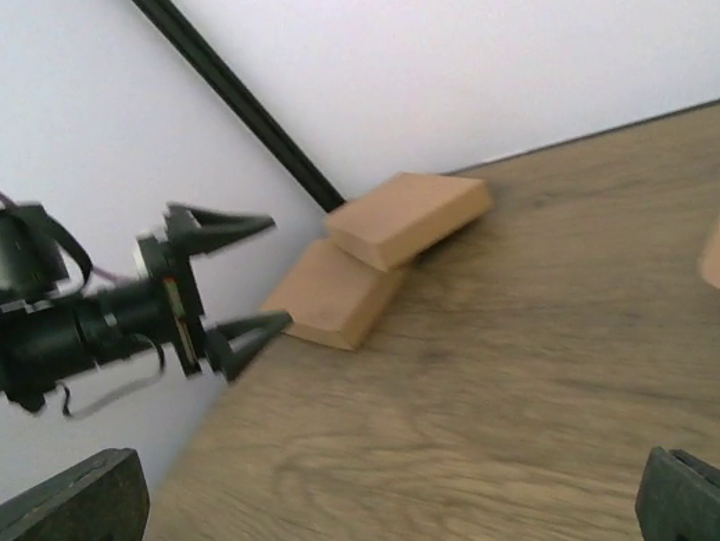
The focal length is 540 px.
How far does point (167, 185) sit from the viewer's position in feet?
2.491

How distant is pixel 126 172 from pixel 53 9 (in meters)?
0.209

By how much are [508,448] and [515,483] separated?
0.089 ft

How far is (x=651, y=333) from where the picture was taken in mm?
359

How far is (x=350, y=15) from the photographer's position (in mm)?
633

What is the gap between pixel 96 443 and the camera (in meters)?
0.666

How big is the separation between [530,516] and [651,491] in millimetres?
265

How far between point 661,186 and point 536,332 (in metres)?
0.168

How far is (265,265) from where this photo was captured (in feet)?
2.792

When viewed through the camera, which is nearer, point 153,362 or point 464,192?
point 464,192

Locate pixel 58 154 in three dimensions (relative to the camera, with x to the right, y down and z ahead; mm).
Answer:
(-365, -140, 673)

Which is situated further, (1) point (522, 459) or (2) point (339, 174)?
(2) point (339, 174)

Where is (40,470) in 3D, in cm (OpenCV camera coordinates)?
(-36.7, 23.1, 62.7)

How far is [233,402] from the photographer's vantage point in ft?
2.174

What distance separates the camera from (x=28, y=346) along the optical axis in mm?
370

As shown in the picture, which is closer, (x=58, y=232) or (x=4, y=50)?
(x=58, y=232)

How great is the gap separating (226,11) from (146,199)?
26.7cm

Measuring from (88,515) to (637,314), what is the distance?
1.245 feet

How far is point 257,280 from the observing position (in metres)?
0.839

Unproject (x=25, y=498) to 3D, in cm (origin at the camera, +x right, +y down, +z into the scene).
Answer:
(-4.6, 3.1, 7.5)

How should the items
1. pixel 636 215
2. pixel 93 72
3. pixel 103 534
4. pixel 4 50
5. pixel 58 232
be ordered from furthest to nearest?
pixel 93 72 > pixel 4 50 > pixel 636 215 > pixel 58 232 > pixel 103 534

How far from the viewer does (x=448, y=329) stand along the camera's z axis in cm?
50.0

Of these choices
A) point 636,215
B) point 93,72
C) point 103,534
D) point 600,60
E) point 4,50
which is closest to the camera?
point 103,534
